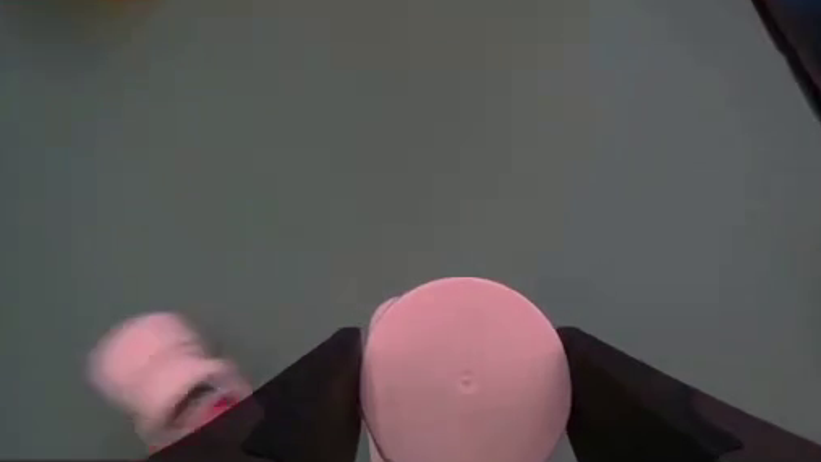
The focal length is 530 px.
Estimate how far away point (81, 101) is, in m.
0.266
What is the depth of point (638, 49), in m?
0.268
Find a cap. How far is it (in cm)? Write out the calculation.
Location: (463, 365)
Edges: (361, 397), (569, 397)
Apparent span = 569 - 361 = 208 px
True span ≈ 3.7 cm
Depth = focal length · true span / apparent span = 530 · 3.7 / 208 = 9.4 cm
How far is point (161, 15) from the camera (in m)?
0.284
